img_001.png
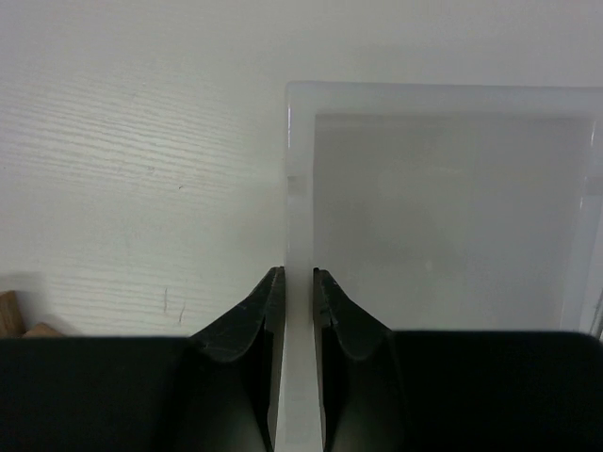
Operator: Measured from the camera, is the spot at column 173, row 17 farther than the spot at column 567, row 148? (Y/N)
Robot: N
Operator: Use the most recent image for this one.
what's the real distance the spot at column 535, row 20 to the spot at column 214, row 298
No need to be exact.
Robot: 242 mm
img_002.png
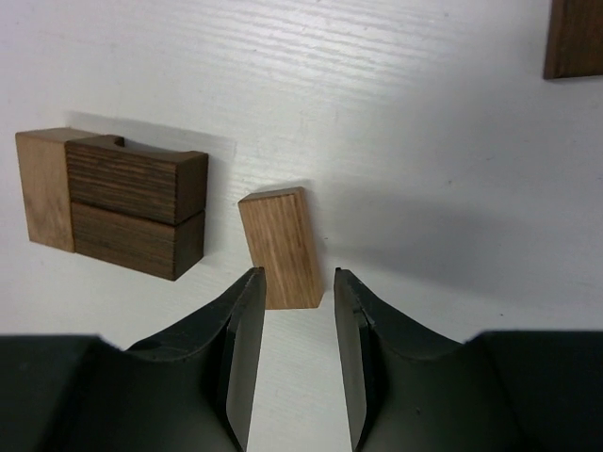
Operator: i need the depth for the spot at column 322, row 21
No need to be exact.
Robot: 156 mm
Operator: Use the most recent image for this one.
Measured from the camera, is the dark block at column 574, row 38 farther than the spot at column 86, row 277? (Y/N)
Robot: N
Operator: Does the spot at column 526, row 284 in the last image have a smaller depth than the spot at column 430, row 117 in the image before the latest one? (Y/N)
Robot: Y
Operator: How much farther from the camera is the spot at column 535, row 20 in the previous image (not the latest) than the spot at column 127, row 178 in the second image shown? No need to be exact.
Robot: 35 mm
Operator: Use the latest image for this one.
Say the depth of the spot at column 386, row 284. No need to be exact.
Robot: 187 mm
